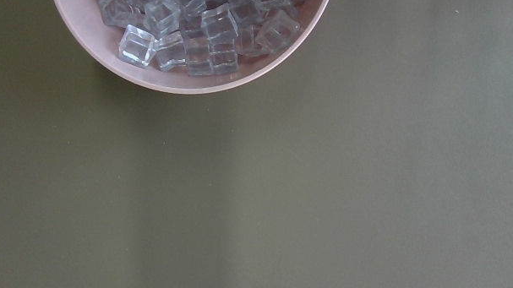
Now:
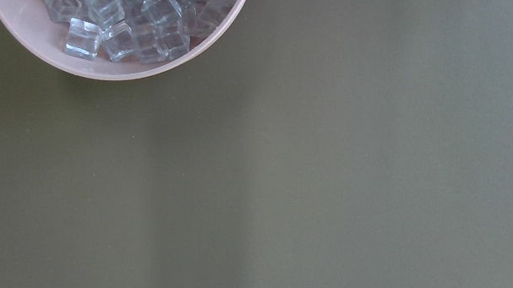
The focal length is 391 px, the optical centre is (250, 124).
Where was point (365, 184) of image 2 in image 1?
[385, 210]
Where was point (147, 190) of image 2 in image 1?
[172, 197]
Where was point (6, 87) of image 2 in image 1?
[36, 80]
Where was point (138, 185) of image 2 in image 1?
[163, 191]
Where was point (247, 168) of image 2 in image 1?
[274, 184]
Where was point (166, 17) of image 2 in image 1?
[220, 34]
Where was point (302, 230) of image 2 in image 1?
[321, 248]
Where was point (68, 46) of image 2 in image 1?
[124, 52]
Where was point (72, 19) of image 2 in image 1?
[128, 26]
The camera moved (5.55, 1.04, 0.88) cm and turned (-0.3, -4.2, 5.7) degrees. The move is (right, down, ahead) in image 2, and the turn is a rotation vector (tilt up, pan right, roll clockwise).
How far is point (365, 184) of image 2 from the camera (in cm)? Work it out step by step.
Same point in image 1: (385, 210)
Lens distortion: small
With the camera's turn undone = (385, 210) rotated by (0.3, 4.2, -5.7) degrees = (426, 195)
Disparity in x = 426 - 365 = 61 px
Pixels from centre = 426 - 250 = 176 px
Depth = (focal length × move right - pixels from centre × move ahead) / disparity = (391 × 5.55 - 176 × 0.88) / 61 = (2170.05 - 154.88) / 61 = 2015.17 / 61 = 33.0 cm
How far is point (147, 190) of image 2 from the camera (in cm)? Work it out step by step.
Same point in image 1: (172, 197)
Lens distortion: small
With the camera's turn undone = (172, 197) rotated by (0.3, 4.2, -5.7) degrees = (209, 200)
Disparity in x = 209 - 147 = 62 px
Pixels from centre = 209 - 250 = -41 px
Depth = (focal length × move right - pixels from centre × move ahead) / disparity = (391 × 5.55 - (-41) × 0.88) / 62 = (2170.05 - (-36.08)) / 62 = 2206.13 / 62 = 35.6 cm
